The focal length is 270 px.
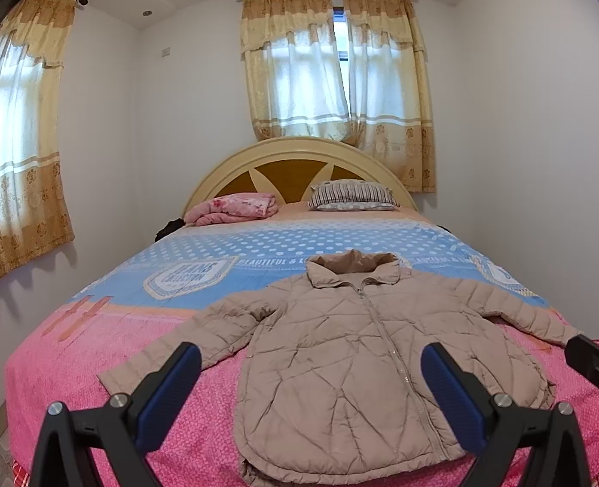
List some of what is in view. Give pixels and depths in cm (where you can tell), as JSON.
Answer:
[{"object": "folded pink blanket", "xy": [234, 207], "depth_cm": 153.8}, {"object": "striped pillow", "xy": [352, 194], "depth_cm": 172.6}, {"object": "headboard", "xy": [298, 163], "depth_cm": 193.6}, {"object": "jacket", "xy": [359, 361], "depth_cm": 36.0}, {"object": "bed", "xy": [80, 361]}]

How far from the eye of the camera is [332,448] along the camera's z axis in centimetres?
21.9

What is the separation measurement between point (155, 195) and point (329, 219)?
5.281 ft

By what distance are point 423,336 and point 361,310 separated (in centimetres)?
15.6

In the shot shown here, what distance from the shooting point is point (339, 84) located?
1760 millimetres

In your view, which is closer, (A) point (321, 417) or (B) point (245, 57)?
(A) point (321, 417)

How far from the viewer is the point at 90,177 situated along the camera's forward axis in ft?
4.69

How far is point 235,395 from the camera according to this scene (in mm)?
339

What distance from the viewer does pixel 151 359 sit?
38.8 centimetres

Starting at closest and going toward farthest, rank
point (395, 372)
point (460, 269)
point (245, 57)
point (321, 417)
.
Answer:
1. point (321, 417)
2. point (395, 372)
3. point (460, 269)
4. point (245, 57)

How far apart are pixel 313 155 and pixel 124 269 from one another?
1492 millimetres

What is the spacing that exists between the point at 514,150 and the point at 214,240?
1.95m

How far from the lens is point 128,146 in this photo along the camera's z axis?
1865 millimetres

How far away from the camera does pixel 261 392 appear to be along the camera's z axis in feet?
1.04

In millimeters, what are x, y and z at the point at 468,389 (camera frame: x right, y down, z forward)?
(56, 46, 64)

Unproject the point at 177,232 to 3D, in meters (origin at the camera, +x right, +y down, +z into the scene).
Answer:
(-0.739, -0.081, 1.491)

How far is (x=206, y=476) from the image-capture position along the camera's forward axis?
20.9cm

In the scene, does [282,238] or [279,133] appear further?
[279,133]
